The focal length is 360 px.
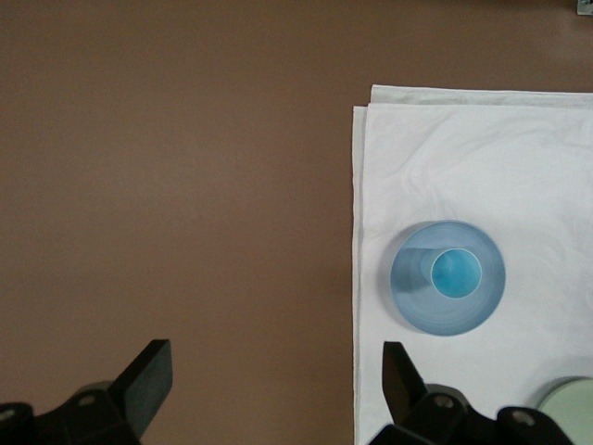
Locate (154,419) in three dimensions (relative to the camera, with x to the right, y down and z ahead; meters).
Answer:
(-0.260, 0.346, 0.638)

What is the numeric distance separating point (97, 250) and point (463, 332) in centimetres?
64.7

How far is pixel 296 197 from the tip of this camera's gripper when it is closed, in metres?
0.461

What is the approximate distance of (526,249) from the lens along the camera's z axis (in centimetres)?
61.8

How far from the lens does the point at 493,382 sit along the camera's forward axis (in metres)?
0.635

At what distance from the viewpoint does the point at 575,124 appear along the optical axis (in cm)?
60.0

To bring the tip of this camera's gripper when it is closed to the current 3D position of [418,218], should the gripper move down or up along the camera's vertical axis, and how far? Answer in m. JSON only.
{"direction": "up", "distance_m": 0.076}

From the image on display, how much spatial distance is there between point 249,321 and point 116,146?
0.374 meters

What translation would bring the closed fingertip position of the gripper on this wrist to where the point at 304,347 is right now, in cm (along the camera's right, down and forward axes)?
(1.9, 15.0, 46.7)

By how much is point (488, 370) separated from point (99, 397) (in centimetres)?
69.1

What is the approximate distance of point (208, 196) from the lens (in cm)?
61.1

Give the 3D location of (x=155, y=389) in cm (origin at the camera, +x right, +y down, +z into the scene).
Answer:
(-5.5, 6.2, 13.6)

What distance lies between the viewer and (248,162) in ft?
1.989

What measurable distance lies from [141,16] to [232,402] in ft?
2.223

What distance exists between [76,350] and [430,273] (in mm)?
625

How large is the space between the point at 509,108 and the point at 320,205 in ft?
1.169

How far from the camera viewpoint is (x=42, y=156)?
23.72 inches

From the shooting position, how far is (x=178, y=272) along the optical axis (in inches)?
24.43

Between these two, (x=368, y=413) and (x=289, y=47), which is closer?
(x=289, y=47)

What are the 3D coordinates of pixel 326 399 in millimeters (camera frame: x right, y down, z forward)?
(49, 308, 638)

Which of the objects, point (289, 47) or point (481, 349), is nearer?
point (289, 47)

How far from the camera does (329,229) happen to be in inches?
24.26

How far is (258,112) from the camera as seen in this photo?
0.600 meters

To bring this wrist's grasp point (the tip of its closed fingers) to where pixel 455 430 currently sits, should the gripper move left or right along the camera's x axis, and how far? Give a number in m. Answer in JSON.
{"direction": "right", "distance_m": 0.051}
